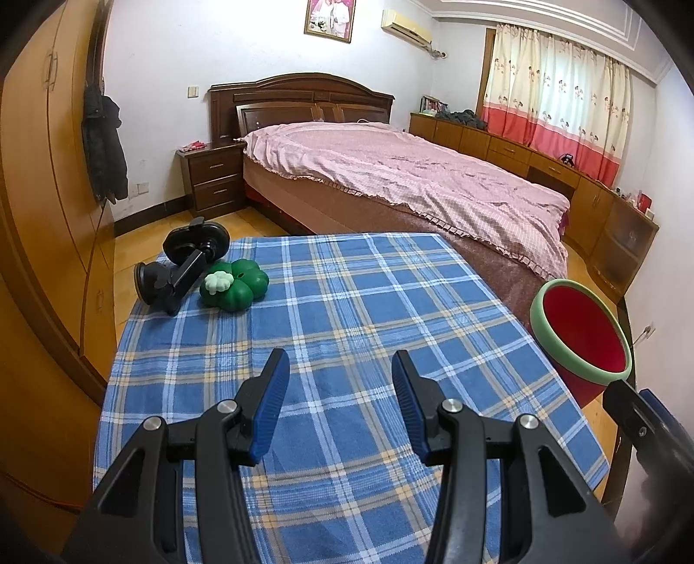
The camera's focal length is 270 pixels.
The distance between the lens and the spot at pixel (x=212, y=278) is 30 cm.
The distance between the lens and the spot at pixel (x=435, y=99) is 285 cm.
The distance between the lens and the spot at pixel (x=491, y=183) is 127 cm.
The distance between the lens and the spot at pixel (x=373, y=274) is 41 cm.
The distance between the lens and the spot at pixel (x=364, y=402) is 24 cm.
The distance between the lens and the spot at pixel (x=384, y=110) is 257 cm.
